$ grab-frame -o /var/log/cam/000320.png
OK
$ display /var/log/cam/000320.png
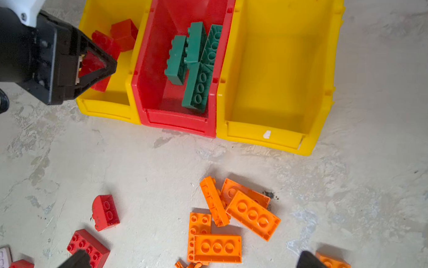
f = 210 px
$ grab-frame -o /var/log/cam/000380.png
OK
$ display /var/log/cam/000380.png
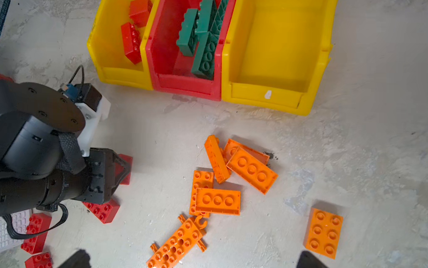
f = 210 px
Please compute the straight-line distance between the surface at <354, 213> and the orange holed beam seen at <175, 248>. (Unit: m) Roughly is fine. 0.24
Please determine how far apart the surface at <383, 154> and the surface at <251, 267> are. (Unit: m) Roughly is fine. 0.22
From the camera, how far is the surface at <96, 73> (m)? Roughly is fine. 0.44
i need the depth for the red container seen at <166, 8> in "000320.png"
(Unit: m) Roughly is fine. 0.32
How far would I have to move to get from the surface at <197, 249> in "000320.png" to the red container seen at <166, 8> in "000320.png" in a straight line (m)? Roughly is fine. 0.33
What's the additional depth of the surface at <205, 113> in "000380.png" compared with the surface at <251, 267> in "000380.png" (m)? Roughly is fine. 0.07
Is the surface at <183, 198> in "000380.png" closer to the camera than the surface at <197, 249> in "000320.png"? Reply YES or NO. NO
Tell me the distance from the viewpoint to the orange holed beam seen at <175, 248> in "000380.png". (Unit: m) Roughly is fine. 0.30
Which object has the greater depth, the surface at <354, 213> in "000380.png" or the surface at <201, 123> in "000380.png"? surface at <201, 123> in "000380.png"
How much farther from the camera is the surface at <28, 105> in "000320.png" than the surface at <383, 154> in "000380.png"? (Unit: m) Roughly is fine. 0.12
